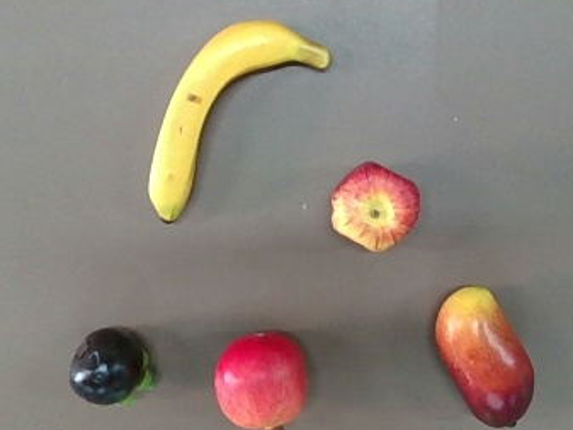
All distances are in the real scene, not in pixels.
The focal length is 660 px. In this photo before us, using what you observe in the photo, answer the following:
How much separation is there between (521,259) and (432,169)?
0.109 meters

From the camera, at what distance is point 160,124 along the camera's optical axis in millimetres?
550

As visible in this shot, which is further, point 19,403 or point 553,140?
point 19,403

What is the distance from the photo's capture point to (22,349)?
1.952ft

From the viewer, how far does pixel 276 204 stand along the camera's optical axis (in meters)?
0.557

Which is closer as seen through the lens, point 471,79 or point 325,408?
point 471,79

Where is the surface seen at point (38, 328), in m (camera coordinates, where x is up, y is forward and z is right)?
(-0.101, 0.591, -0.220)

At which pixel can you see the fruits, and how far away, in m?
(260, 379), 0.514 m

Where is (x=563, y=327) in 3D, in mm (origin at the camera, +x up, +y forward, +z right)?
(-97, 562, 239)

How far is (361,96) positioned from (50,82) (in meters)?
0.258

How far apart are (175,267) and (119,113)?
0.456 ft

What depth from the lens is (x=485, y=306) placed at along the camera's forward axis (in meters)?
0.529

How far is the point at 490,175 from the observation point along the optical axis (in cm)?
54.2

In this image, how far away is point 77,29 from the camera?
54.0 cm

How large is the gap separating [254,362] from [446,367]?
17.5cm

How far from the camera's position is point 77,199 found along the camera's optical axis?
0.567 metres

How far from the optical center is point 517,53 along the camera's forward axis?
1.717 ft
